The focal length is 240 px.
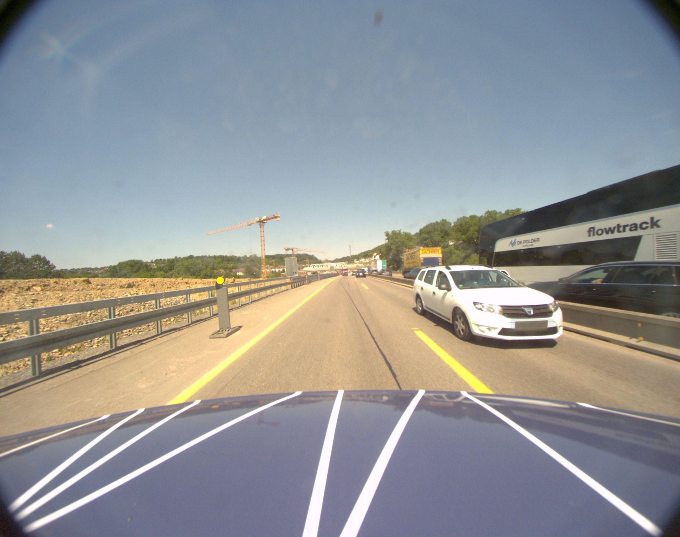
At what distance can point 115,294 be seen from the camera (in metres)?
12.7

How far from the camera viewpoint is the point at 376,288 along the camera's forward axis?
19043 mm

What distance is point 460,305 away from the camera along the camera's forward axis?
571 centimetres

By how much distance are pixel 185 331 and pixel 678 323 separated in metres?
11.1

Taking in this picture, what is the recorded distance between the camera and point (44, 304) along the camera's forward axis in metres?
9.43

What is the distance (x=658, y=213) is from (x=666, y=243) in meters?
0.85

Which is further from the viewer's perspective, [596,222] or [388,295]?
[388,295]

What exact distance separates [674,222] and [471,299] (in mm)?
5792

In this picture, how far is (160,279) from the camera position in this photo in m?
18.0

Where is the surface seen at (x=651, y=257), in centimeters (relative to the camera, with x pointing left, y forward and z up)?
(-859, 662, 37)

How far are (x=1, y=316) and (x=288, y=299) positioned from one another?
10.2 m

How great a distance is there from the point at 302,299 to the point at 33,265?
90551 millimetres

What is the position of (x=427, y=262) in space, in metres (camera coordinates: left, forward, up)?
(-9.83, 27.26, 0.94)

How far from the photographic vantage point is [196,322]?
8975 mm

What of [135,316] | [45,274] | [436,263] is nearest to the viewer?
[135,316]

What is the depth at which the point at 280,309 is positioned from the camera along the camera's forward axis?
1054 centimetres

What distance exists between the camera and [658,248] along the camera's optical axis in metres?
6.47

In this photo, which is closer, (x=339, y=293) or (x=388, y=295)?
(x=388, y=295)

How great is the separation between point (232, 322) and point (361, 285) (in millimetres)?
15128

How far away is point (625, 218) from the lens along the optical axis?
23.6ft

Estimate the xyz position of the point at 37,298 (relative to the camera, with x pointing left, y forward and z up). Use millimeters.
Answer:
(12045, 9469, -1091)

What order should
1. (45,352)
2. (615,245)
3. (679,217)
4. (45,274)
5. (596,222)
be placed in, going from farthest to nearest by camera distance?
(45,274) → (596,222) → (615,245) → (679,217) → (45,352)

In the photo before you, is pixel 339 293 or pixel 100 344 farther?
pixel 339 293
